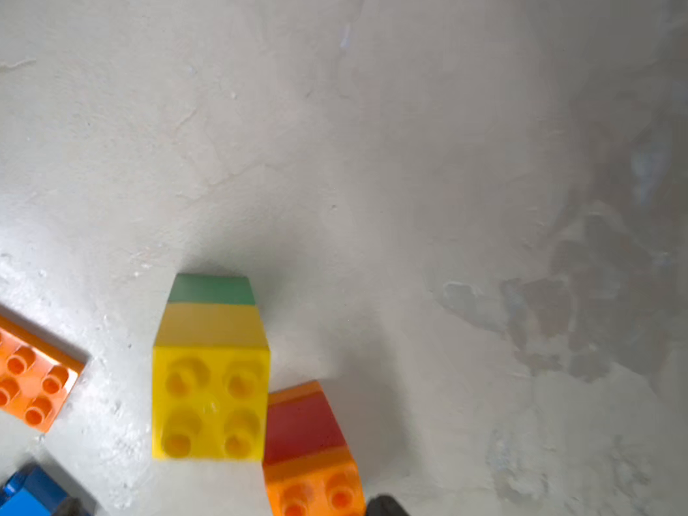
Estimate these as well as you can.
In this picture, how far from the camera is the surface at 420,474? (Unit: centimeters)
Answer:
approximately 23.2 cm
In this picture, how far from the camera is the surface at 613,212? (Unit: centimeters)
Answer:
approximately 23.2 cm
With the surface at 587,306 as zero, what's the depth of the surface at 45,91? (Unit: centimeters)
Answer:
approximately -8.7 cm
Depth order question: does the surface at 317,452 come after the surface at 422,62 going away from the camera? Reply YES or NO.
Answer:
NO
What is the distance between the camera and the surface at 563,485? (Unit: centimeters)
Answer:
approximately 25.7 cm
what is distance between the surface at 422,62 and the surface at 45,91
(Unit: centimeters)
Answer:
approximately 15.0 cm
